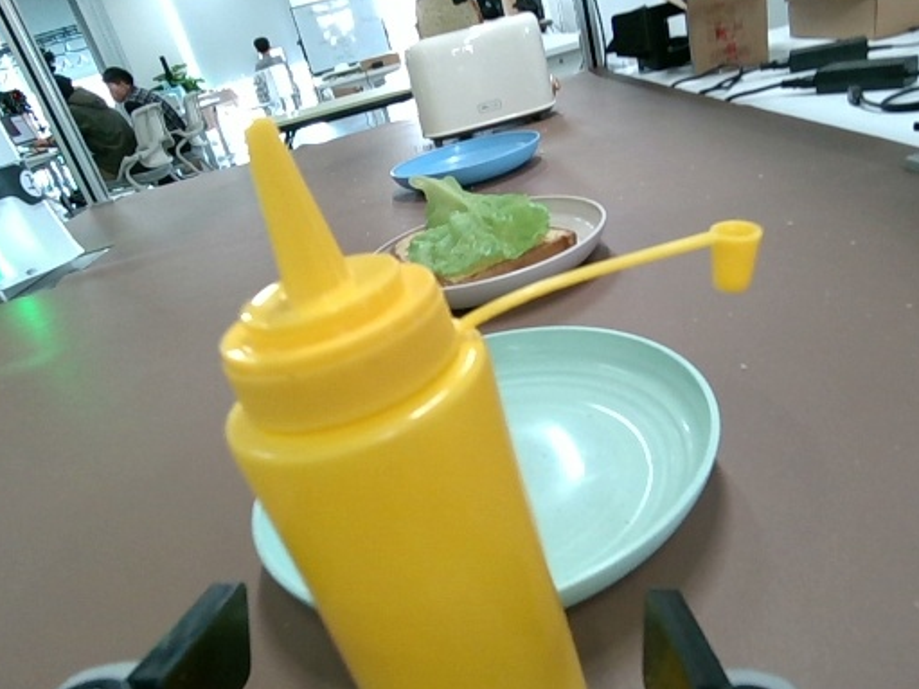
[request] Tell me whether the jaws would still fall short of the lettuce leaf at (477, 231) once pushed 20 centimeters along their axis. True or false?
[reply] True
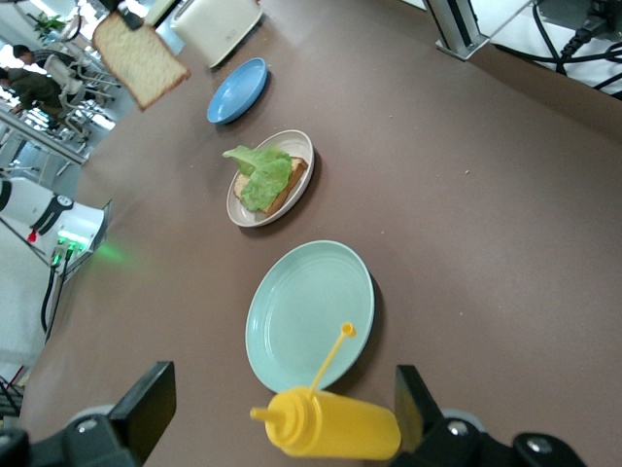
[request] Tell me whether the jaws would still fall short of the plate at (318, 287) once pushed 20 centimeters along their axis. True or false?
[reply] True
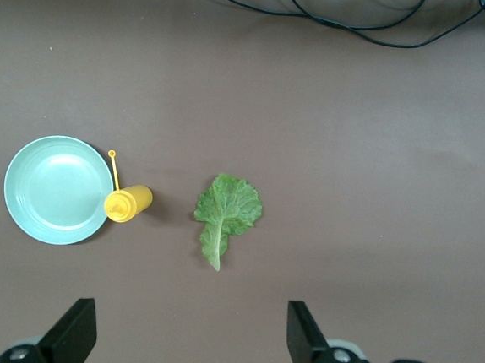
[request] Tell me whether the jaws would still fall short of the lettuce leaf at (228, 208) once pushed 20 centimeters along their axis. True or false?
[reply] True
